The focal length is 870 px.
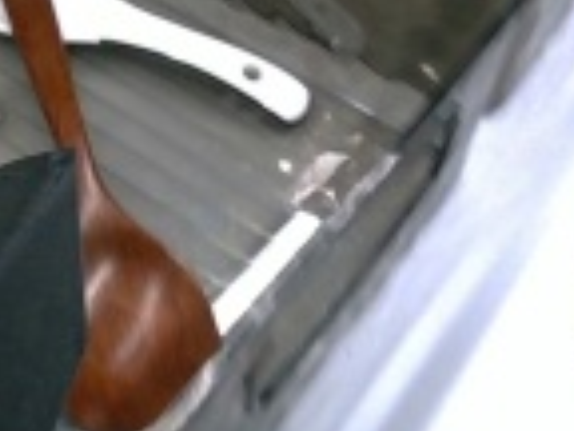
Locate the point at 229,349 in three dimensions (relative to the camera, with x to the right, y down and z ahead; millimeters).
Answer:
(-10, 22, 143)

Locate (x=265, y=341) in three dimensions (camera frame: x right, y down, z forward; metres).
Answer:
(-0.004, 0.023, 0.162)

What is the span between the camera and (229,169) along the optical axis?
26.3 cm

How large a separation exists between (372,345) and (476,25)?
92 millimetres

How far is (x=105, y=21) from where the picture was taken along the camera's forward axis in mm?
279

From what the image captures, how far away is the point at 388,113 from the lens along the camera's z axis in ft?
0.91

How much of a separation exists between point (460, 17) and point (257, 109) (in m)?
0.07

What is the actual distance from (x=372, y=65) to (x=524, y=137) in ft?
0.18

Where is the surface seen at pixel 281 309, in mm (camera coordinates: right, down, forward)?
(-1, 17, 160)

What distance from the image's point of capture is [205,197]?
0.26 m

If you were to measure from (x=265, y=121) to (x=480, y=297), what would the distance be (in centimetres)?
8.6

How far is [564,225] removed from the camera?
0.26 m

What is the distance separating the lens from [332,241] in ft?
0.55

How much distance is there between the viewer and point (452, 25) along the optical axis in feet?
0.81

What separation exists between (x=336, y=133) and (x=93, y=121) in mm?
77

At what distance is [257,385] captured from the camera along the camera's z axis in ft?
0.58

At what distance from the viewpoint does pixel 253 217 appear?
25.3 cm

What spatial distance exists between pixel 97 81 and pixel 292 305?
0.14 m
